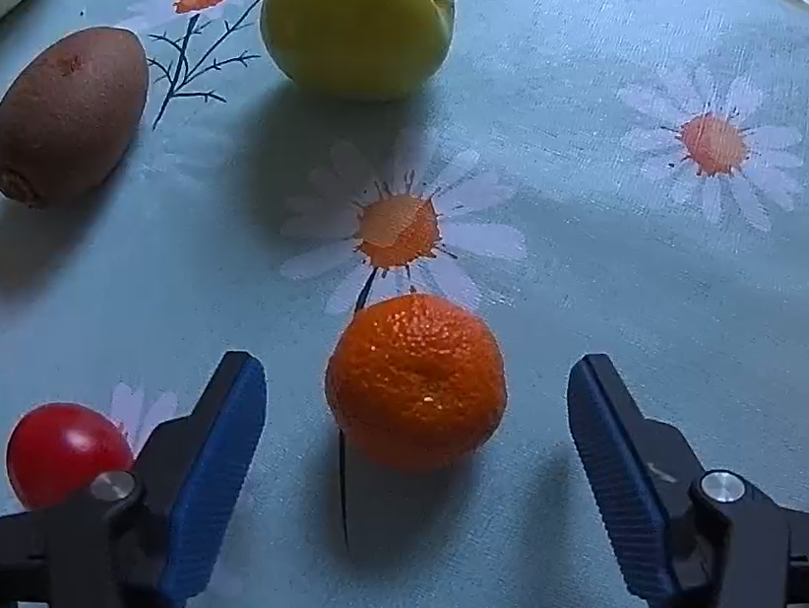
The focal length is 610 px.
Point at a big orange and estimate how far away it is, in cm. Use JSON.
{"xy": [412, 383], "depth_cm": 10.8}
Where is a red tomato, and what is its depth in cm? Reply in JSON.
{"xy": [57, 445], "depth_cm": 10.9}
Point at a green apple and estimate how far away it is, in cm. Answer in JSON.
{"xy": [358, 5], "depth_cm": 14.6}
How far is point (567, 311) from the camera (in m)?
0.144
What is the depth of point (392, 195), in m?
0.165
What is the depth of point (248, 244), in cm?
16.1
